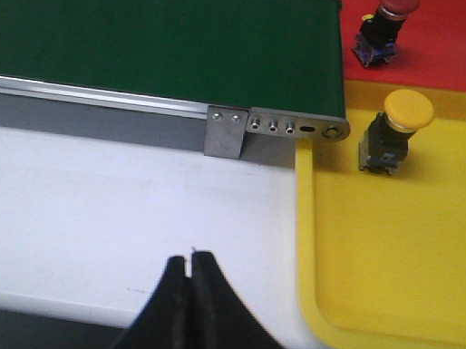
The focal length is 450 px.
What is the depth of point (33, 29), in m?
0.397
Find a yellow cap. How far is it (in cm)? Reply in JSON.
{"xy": [410, 110], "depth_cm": 34.6}
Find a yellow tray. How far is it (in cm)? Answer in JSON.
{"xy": [387, 245], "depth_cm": 36.5}
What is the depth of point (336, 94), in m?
0.364
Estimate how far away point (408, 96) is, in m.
0.353
